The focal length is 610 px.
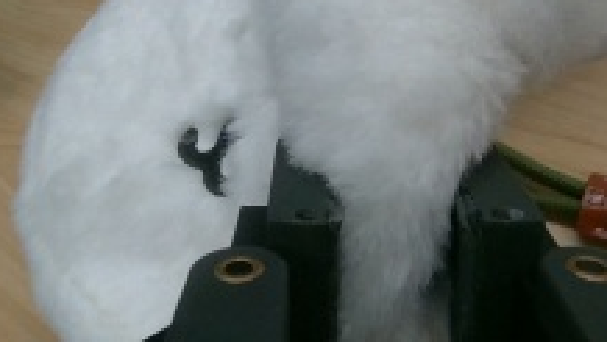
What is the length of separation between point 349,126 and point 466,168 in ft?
0.061

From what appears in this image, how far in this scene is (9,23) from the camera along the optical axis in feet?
1.269

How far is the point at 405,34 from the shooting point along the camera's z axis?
0.281 ft

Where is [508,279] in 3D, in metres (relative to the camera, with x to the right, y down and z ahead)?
(0.026, 0.014, 0.077)

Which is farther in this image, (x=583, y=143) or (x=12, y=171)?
(x=12, y=171)

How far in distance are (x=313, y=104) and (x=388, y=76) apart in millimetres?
12

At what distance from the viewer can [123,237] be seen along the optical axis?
0.129 metres

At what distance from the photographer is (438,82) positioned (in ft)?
0.276

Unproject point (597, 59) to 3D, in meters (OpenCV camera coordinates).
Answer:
(0.128, -0.048, 0.255)

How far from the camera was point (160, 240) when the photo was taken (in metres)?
0.125

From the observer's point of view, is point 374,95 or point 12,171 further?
point 12,171

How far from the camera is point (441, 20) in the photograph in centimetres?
8.6

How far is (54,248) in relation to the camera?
5.41 inches

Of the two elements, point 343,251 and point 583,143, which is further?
point 583,143

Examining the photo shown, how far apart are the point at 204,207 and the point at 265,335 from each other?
65 mm

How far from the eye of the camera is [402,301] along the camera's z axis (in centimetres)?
8.4

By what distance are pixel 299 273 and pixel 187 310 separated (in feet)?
0.055

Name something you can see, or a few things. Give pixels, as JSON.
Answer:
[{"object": "plush hat", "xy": [324, 73]}]
